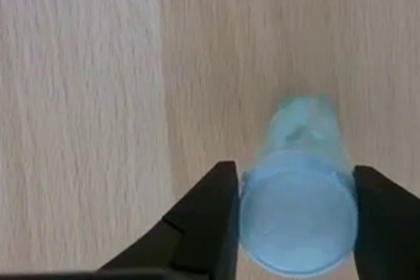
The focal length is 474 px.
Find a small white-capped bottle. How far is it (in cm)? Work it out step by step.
Pixel: (298, 221)
Endpoints: (241, 187), (353, 187)
Apparent span = 353 - 241 = 112 px
Physical span ~ 2.3 cm
Depth = focal length * physical span / apparent span = 474 * 2.3 / 112 = 9.7 cm
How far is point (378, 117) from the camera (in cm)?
16.4
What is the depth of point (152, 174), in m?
0.163
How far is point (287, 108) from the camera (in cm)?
15.7
